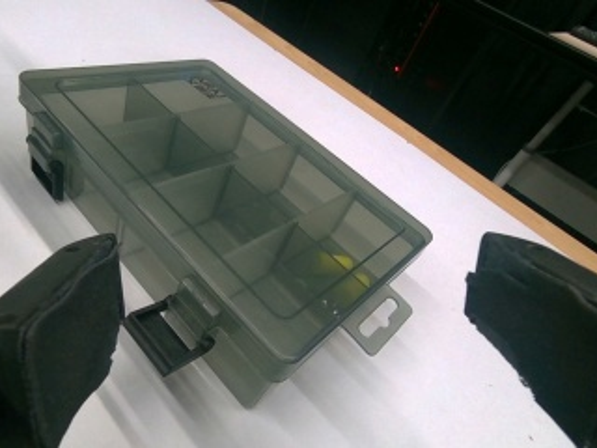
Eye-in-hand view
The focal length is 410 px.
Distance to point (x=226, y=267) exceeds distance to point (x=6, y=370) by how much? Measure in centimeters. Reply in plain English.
Around 10.4 centimeters, I think.
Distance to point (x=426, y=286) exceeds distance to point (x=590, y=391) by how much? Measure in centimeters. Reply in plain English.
Around 20.5 centimeters, I think.
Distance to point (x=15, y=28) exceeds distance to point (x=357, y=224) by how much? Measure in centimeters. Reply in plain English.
Around 8.9 centimeters, I think.
